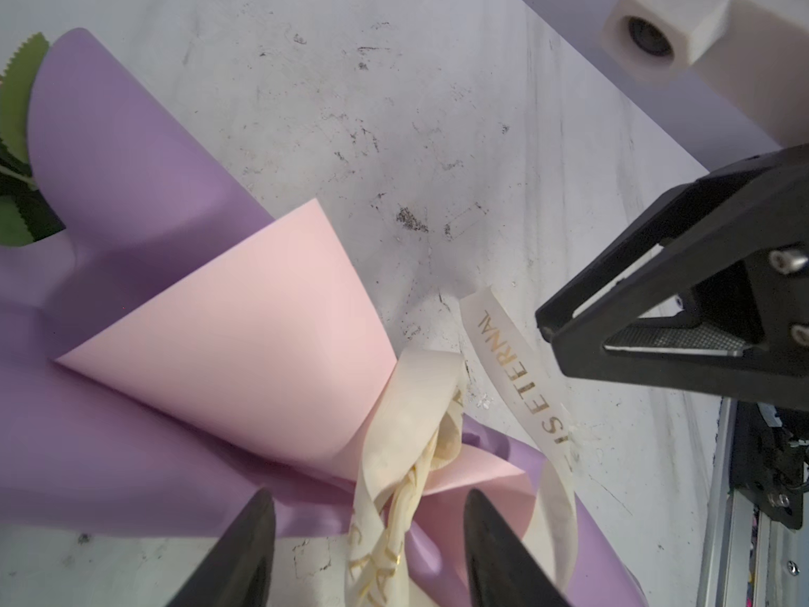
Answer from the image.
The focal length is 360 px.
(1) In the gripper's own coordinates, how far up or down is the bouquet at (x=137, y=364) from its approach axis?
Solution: up 0.018 metres
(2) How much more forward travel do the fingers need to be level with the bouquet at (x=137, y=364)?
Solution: 0.039 metres
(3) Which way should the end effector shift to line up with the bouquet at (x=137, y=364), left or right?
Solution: left
